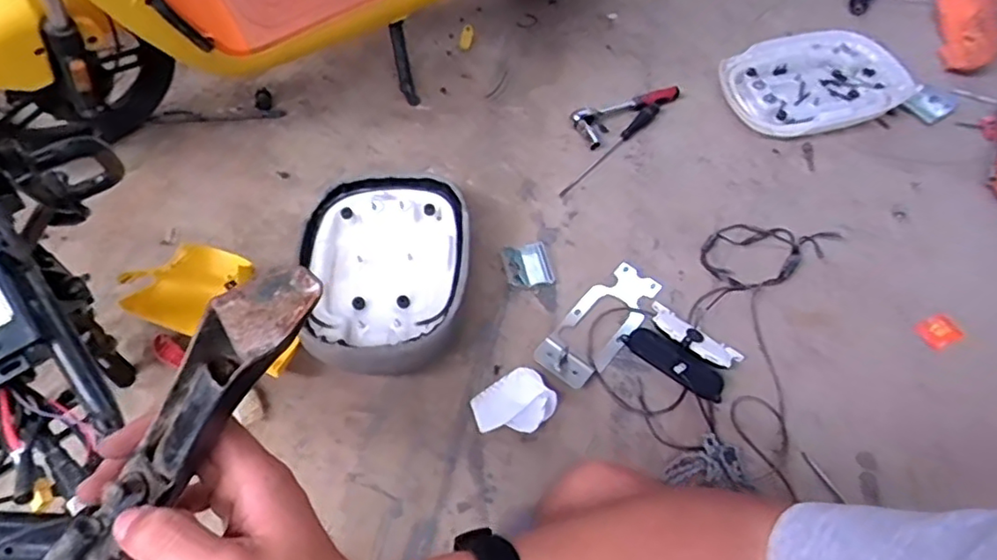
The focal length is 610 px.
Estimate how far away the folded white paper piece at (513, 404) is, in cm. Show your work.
Edges: (470, 402), (558, 402)
True size ~ 13.4 cm
Size in the image = 558 - 470 = 88 px
Depth = focal length * true size / size in the image = 610 * 13.4 / 88 = 92.9 cm
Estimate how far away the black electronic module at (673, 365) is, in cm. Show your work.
Edges: (625, 336), (721, 400)
True size ~ 17.8 cm
Size in the image = sqrt((721 - 625)**2 + (400 - 336)**2) = 115 px
Depth = focal length * true size / size in the image = 610 * 17.8 / 115 = 94.4 cm
